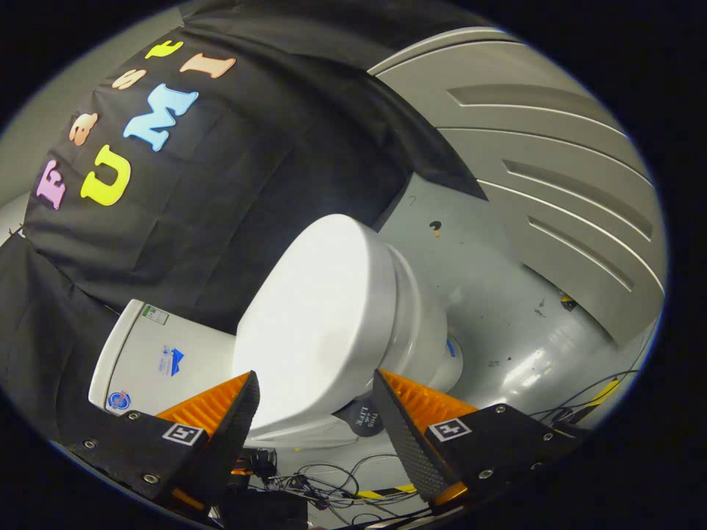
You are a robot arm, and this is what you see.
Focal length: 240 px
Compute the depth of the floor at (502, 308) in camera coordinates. Close to 0.490 meters.
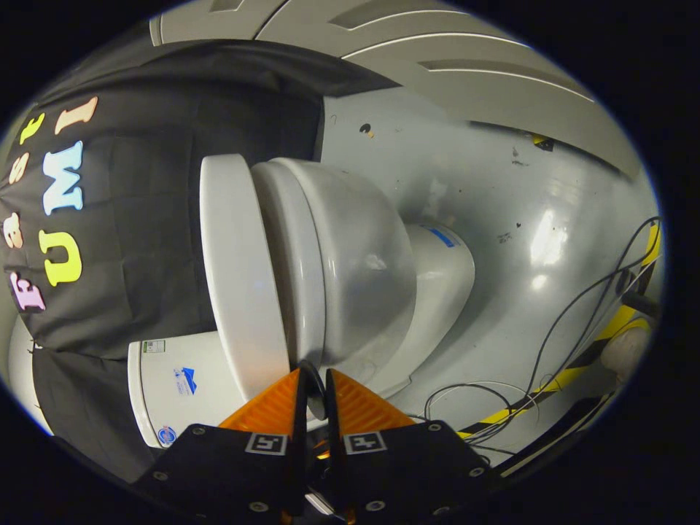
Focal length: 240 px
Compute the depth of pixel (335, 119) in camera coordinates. Close to 0.703 meters.
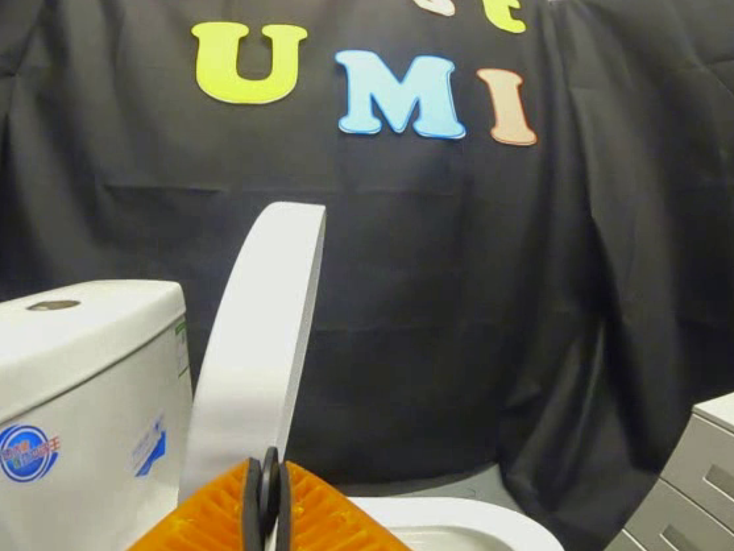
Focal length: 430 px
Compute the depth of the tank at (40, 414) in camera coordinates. Close to 0.176 meters.
